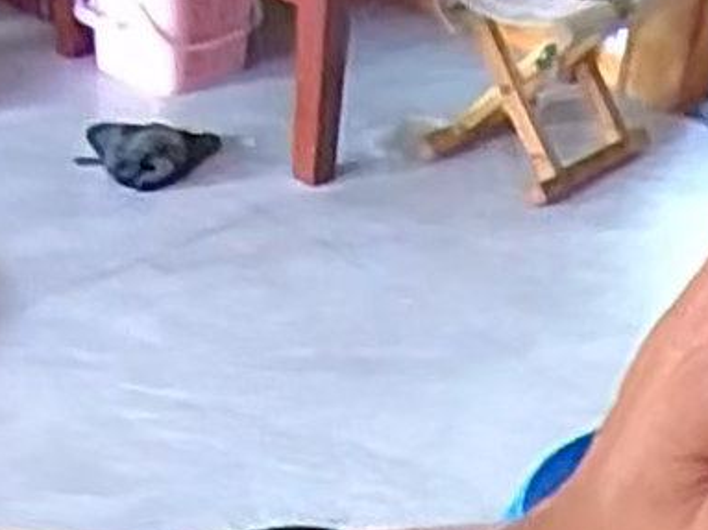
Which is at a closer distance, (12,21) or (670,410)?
(670,410)

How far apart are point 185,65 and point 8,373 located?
60.2 cm

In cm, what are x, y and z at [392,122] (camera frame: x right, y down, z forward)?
(5.2, -19.5, 196.3)

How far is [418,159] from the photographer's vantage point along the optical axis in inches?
75.64

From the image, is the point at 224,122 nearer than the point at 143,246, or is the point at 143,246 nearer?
the point at 143,246

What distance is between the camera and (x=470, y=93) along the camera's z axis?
2.04 metres

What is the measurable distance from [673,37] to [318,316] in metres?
0.87

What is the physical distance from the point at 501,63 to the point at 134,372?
65.6 cm

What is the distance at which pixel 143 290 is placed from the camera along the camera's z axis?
152.8cm

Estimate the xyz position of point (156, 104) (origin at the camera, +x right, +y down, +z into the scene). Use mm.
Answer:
(-244, -198, 1737)

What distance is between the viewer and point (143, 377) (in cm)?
142.6

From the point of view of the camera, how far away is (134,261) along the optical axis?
155.7 cm

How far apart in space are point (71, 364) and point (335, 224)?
47.5 cm

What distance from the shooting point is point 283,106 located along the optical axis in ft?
5.95

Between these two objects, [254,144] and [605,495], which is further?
[254,144]

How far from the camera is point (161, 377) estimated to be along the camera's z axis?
4.705 ft

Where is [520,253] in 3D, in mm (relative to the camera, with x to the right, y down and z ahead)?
(206, -13, 1789)

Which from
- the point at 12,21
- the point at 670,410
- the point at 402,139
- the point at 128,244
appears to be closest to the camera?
the point at 670,410

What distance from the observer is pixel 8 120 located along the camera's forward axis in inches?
64.24

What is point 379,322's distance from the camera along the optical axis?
5.319 ft

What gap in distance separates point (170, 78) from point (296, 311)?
15.88 inches

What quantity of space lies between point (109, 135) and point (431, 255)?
1.376 feet

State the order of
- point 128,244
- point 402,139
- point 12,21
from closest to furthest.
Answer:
point 128,244 → point 12,21 → point 402,139
